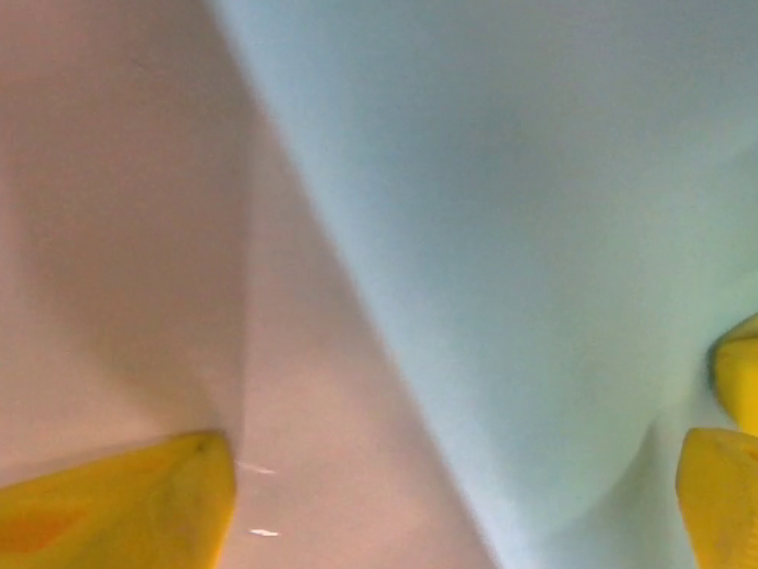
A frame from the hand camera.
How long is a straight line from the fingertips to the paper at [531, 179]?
4.6 centimeters
